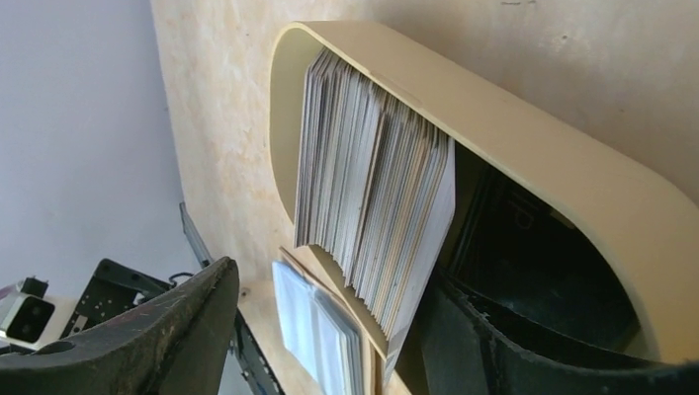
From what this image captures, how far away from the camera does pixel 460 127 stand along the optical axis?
10.8 cm

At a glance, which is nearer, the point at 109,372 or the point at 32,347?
the point at 109,372

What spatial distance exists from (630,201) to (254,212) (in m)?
0.381

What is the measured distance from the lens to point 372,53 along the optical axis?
0.476 feet

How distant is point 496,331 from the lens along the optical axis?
0.083m

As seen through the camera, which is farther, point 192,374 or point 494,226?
point 494,226

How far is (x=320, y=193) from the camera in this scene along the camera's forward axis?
0.176 m

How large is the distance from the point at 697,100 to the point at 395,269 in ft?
0.307

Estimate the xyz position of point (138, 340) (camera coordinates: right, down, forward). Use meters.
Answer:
(-0.038, 0.026, 0.075)

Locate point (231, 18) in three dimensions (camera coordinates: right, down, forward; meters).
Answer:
(-0.101, -0.154, 0.365)

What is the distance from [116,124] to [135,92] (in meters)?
0.073

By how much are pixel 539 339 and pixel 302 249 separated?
0.270 meters

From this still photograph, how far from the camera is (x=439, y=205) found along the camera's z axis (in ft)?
0.418

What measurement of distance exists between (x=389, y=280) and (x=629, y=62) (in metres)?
0.097

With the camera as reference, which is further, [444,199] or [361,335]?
[361,335]

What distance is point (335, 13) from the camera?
0.729ft

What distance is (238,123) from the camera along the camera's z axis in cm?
41.6

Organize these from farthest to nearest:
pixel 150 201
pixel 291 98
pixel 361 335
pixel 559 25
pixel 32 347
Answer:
1. pixel 150 201
2. pixel 32 347
3. pixel 361 335
4. pixel 291 98
5. pixel 559 25

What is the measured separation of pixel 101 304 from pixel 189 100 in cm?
29.9

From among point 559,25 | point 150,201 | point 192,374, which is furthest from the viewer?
point 150,201

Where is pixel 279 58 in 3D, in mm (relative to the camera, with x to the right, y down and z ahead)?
(-32, -63, 194)

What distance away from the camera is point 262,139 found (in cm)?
36.3

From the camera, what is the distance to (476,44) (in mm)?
150
